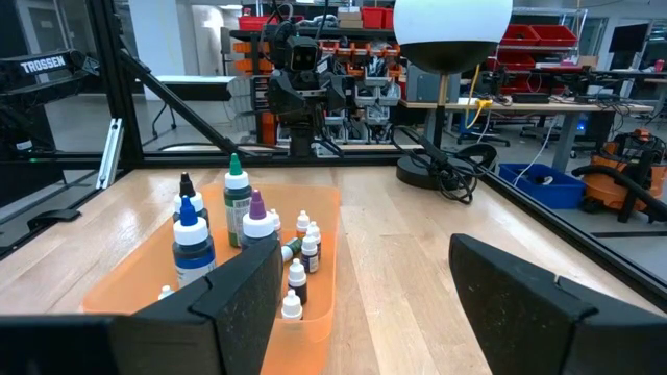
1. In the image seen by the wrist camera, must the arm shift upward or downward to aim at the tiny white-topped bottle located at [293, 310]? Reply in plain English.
As shown by the wrist cam, the gripper reaches the tiny white-topped bottle located at [293, 310] in aim by moving down.
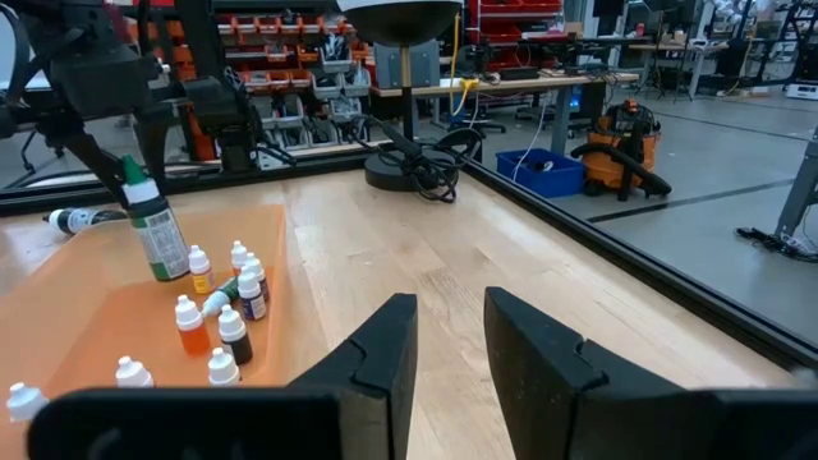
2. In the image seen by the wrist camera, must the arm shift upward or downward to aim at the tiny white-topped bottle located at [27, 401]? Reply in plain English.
As shown by the wrist cam, the gripper reaches the tiny white-topped bottle located at [27, 401] in aim by moving down.
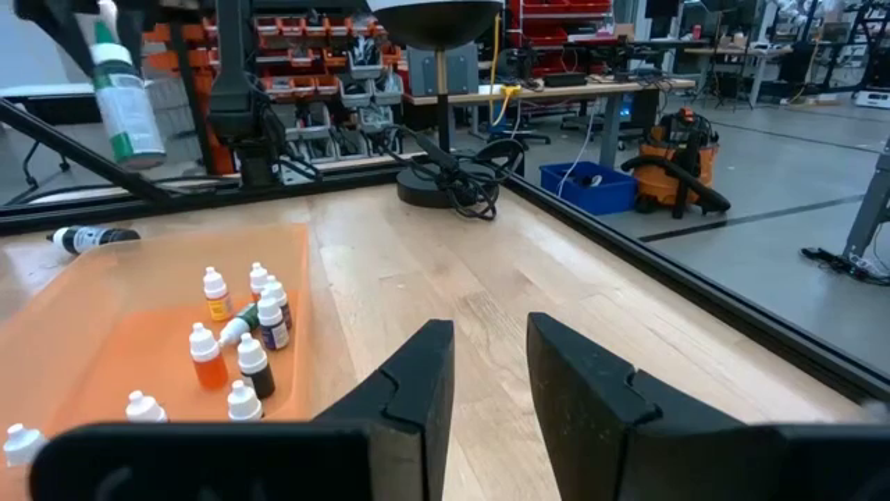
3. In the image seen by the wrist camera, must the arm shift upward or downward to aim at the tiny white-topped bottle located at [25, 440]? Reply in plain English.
As shown by the wrist cam, the gripper reaches the tiny white-topped bottle located at [25, 440] in aim by moving down.
